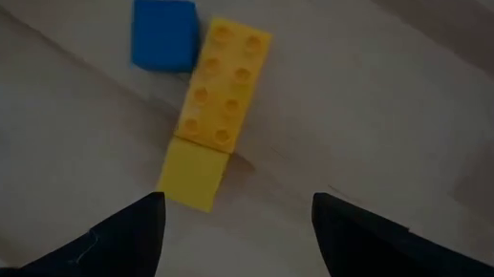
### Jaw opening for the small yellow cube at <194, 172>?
roughly 1.2 inches

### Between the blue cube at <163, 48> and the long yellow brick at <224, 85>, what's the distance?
roughly 1.4 inches

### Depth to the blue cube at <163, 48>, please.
roughly 5.8 inches

